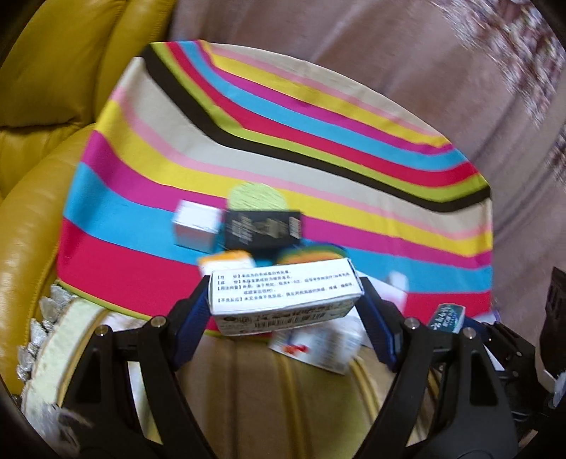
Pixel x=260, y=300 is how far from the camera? 3.6 inches
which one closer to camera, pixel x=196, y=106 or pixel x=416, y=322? pixel x=416, y=322
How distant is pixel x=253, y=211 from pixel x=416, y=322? 6.8 inches
